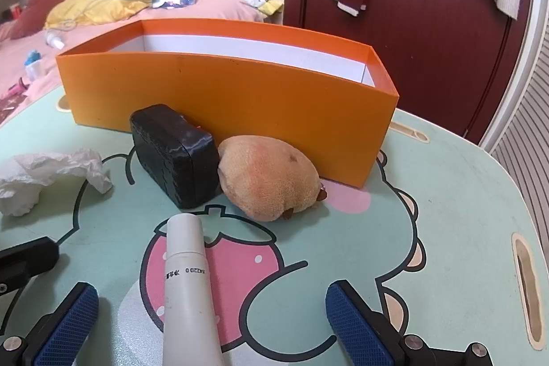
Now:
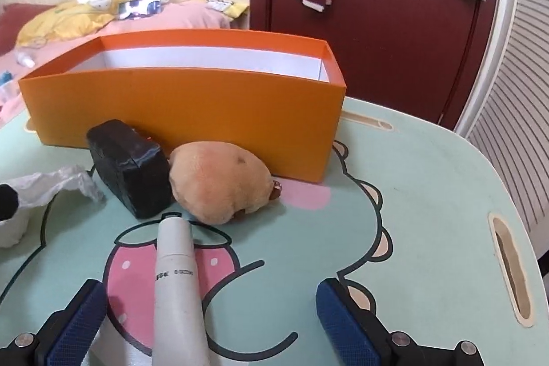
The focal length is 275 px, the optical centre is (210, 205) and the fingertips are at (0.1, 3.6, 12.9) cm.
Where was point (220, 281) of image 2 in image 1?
[263, 279]
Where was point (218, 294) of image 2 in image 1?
[261, 292]
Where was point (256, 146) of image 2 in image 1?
[304, 146]
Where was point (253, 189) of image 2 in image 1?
[303, 188]
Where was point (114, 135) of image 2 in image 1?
[161, 120]
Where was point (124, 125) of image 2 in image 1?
[172, 111]
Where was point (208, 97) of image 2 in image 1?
[261, 90]
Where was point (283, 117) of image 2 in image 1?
[334, 118]
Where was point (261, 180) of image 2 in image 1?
[311, 180]
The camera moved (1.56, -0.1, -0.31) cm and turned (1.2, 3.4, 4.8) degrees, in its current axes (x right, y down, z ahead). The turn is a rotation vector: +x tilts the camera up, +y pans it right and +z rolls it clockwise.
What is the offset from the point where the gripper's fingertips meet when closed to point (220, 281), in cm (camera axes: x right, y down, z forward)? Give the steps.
Same point in image 1: (263, 279)
Lens distortion: small
Corrected for the turn = (263, 279) rotated by (-1.2, -3.4, -4.8) degrees = (253, 280)
Disparity in x = 253 - 220 = 33 px
Pixels from centre = 253 - 210 = 43 px
Depth = (focal length * move right - pixels from centre * move ahead) / disparity = (275 * 1.56 - 43 * (-0.31)) / 33 = (429 - (-13.33)) / 33 = 442.33 / 33 = 13.4 cm
Right of the camera = (x - centre x) * depth / focal length = (220 - 210) * 13.4 / 275 = 0.5 cm
Down from the camera = (y - centre y) * depth / focal length = (281 - 205) * 13.4 / 275 = 3.7 cm
From the fingertips = (right, down, depth) - fingertips = (0.5, 3.7, 13.4) - (0.1, 3.6, 12.9) = (0.4, 0.1, 0.5) cm
Is that point where the fingertips would close? yes
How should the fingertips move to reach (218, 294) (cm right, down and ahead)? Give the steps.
Same point in image 1: (261, 292)
Lens distortion: small
Corrected for the turn = (261, 292) rotated by (-1.2, -3.4, -4.8) degrees = (252, 294)
Disparity in x = 252 - 218 = 34 px
Pixels from centre = 252 - 210 = 42 px
Depth = (focal length * move right - pixels from centre * move ahead) / disparity = (275 * 1.56 - 42 * (-0.31)) / 34 = (429 - (-13.02)) / 34 = 442.02 / 34 = 13.0 cm
Right of the camera: about 0.4 cm
Down from the camera: about 4.4 cm
From the fingertips = (right, down, depth) - fingertips = (0.4, 4.4, 13.0) - (0.1, 3.6, 12.9) = (0.3, 0.8, 0.1) cm
Is that point where the fingertips would close? yes
